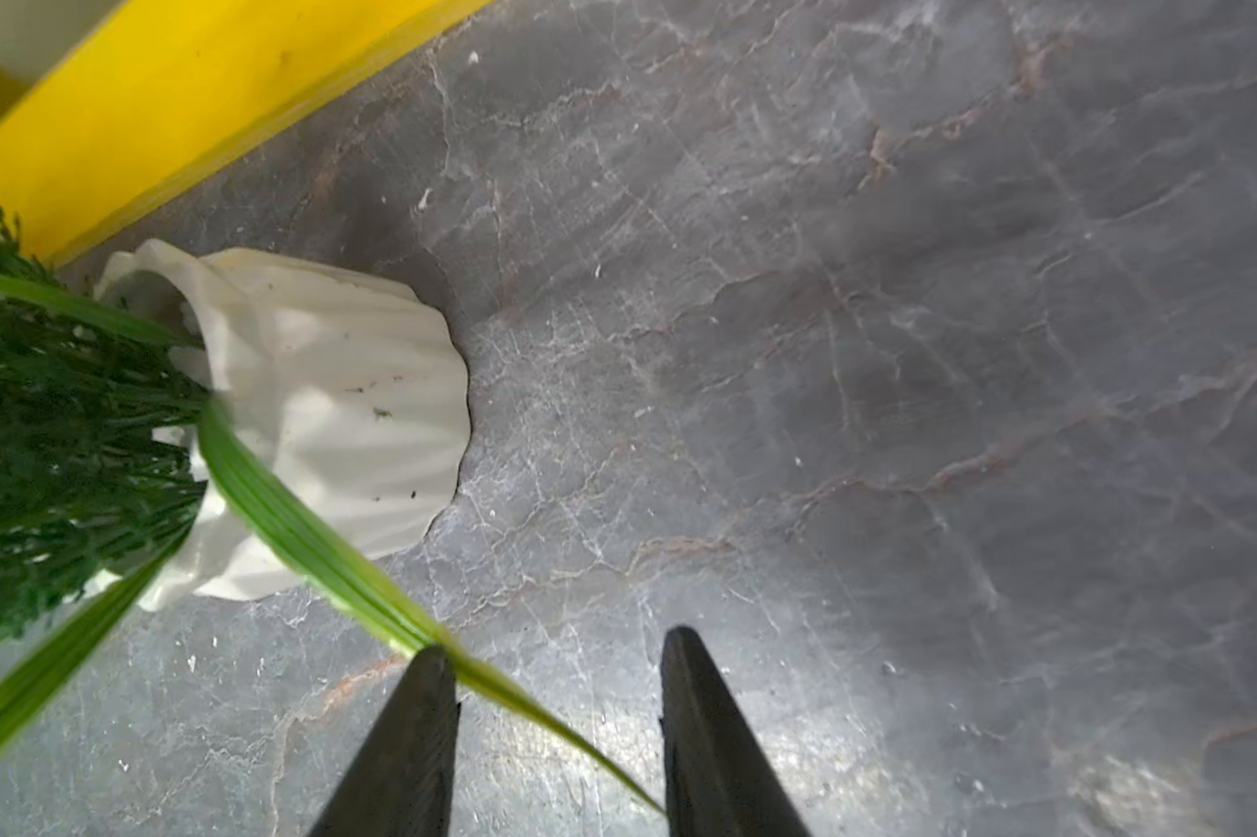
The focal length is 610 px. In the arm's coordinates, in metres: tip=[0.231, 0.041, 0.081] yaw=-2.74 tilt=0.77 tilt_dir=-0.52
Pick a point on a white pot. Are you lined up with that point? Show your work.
White pot: at (331, 361)
Going straight down, the gripper lands at: (692, 590)
Offset right in the image ≈ -0.074 m
Offset up in the image ≈ 0.053 m
Image right, in the arm's axes = (cos(yaw), sin(yaw)) = (cos(-2.74), sin(-2.74)) = (-0.920, -0.391)
Image up, in the arm's axes = (-sin(yaw), cos(yaw)) = (0.391, -0.920)
Move = offset right · image right + offset up · image up = -0.074 · (-0.920, -0.391) + 0.053 · (0.391, -0.920) = (0.089, -0.020) m
Goal = tip + move = (0.231, 0.041) + (0.089, -0.020) = (0.320, 0.021) m
Distance to move = √(0.089² + (-0.020)²) = 0.091 m
Lined up (within 0.02 m)? 0.091 ≥ 0.02, so no
